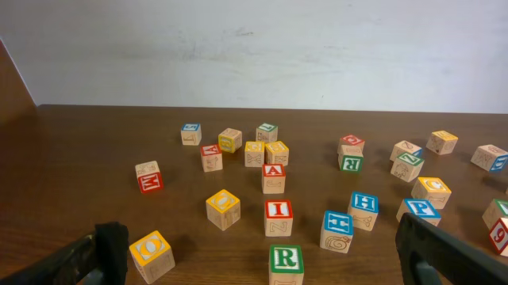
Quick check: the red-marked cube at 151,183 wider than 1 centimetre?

yes

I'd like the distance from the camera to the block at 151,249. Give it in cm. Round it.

Depth: 25 centimetres.

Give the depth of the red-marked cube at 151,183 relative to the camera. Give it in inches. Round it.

Maybe 14 inches.

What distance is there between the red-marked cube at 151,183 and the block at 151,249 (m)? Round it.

It comes to 0.13 metres.

